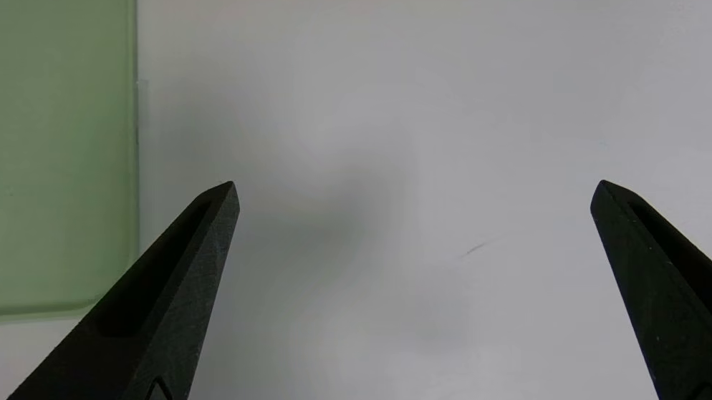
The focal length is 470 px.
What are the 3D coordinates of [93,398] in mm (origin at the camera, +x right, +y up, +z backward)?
(-35, -27, -62)

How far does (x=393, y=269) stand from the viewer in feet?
0.92

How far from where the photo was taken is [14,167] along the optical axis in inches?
11.06

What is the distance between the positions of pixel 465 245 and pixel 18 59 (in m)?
0.30

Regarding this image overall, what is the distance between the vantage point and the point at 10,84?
0.951 ft

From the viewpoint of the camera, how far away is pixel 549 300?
280mm

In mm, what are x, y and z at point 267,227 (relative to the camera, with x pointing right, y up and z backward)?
(-53, -17, -283)

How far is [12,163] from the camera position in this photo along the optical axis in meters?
0.28

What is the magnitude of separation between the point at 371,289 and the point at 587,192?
0.15m

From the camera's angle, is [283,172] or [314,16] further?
[314,16]

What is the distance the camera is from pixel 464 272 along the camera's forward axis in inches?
11.10

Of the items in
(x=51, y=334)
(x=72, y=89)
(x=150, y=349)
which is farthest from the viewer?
(x=72, y=89)

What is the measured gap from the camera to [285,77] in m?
0.30

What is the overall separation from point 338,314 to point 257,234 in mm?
68

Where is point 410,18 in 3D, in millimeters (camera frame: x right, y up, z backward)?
(37, 121, -313)

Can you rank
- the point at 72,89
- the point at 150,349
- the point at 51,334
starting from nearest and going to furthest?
the point at 150,349 < the point at 51,334 < the point at 72,89

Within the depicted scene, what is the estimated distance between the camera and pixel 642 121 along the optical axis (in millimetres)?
305

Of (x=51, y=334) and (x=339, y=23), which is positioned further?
(x=339, y=23)

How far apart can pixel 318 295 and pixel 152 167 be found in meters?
0.13

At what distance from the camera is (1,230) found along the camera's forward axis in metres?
0.27

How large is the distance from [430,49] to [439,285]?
154 mm

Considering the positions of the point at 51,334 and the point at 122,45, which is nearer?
the point at 51,334

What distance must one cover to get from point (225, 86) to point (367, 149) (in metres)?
0.10
